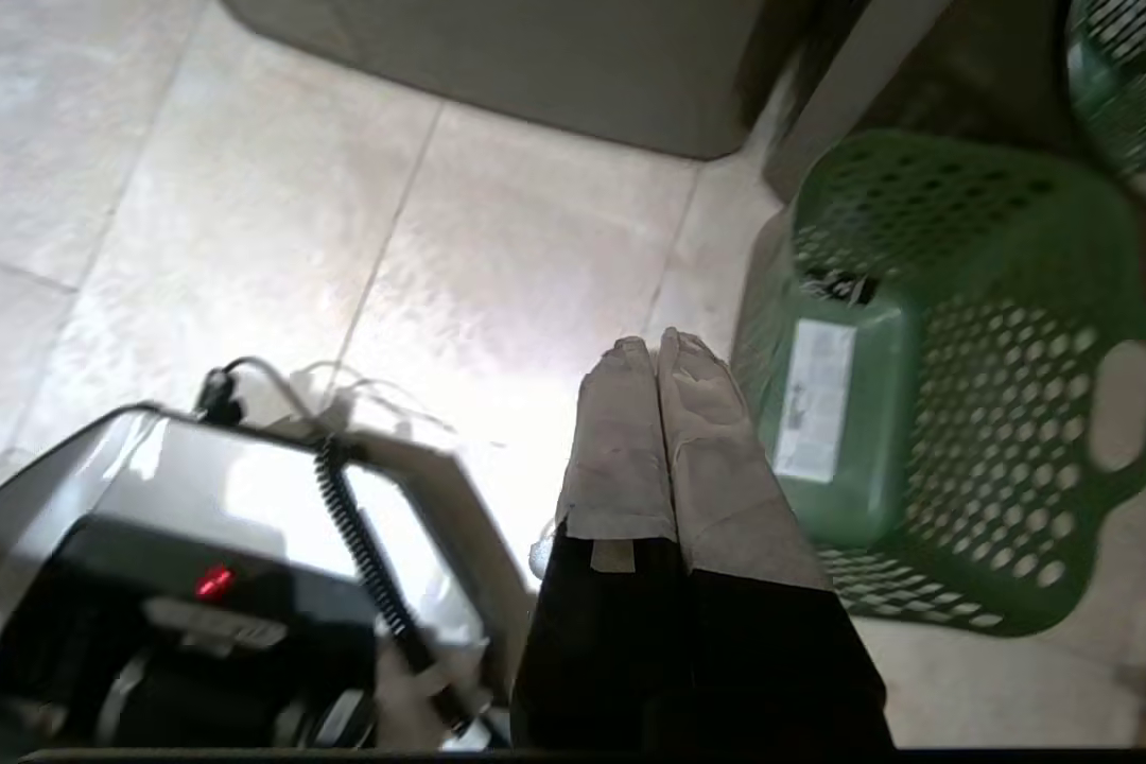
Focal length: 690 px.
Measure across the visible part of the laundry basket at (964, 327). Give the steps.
Physical size ≈ 40.6 cm
Opposite edges: (916, 622), (995, 146)
Size in the image = √((995 − 916)² + (622 − 146)²) = 483 px
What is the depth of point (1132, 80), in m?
0.464
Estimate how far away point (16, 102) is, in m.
0.910
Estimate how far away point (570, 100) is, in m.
0.806
